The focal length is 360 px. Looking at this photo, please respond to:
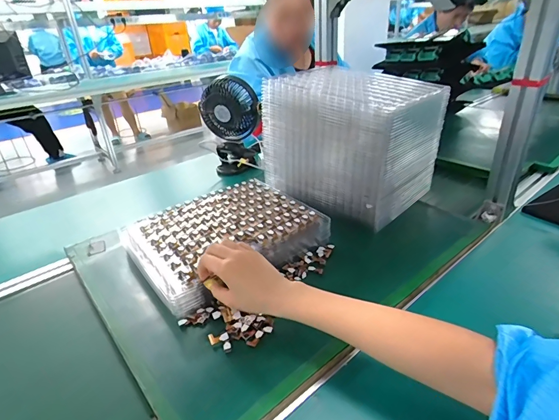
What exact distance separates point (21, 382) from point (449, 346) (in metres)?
0.591

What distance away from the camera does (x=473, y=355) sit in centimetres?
31.6

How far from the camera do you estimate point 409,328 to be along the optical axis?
1.158 ft

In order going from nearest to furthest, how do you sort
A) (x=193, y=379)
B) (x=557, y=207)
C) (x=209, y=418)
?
1. (x=209, y=418)
2. (x=193, y=379)
3. (x=557, y=207)

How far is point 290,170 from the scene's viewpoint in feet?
2.407

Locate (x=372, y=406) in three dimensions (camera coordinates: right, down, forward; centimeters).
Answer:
(10.1, 21.3, 38.4)

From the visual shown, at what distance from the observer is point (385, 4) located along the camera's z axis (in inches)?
79.77

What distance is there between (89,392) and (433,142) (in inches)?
29.83

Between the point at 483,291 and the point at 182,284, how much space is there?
0.606m

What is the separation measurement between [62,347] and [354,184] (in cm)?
55.9

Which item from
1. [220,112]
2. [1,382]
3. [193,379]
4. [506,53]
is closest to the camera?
[193,379]

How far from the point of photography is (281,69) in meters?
1.280

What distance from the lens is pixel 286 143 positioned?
0.709 m

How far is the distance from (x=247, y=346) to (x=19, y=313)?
0.402 metres

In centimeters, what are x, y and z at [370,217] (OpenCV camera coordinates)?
(16.2, 1.3, 63.0)

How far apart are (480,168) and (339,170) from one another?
1.443 feet

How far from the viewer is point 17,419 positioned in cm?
50.4

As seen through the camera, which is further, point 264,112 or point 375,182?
point 264,112

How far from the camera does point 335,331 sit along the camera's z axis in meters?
0.388

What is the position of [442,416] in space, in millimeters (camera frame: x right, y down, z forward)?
(166, 210, 358)

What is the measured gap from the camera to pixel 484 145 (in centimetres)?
98.2

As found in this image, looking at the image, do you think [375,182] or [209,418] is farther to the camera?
[375,182]

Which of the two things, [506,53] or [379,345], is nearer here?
[379,345]
